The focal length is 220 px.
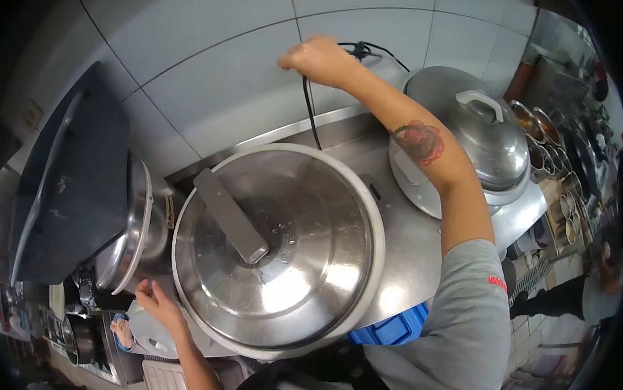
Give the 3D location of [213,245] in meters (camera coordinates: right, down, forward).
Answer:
(-0.172, 0.089, 0.351)

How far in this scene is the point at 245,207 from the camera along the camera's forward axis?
36.8cm

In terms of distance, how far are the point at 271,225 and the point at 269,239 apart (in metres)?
0.023

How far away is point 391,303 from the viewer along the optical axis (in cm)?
76.8

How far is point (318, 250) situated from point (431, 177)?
19.9cm

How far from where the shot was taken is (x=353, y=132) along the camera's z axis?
85.0cm

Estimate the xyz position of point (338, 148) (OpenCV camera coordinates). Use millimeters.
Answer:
(97, -168, 776)

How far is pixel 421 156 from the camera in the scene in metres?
0.264

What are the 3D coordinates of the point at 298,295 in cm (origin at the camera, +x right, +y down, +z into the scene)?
(-1.9, 15.3, 30.7)

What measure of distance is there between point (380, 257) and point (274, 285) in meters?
0.181

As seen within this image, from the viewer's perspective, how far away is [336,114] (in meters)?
0.642

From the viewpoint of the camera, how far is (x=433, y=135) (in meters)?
0.244

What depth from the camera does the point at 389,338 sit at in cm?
68.3

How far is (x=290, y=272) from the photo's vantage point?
0.316 meters

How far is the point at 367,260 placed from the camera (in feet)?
1.106
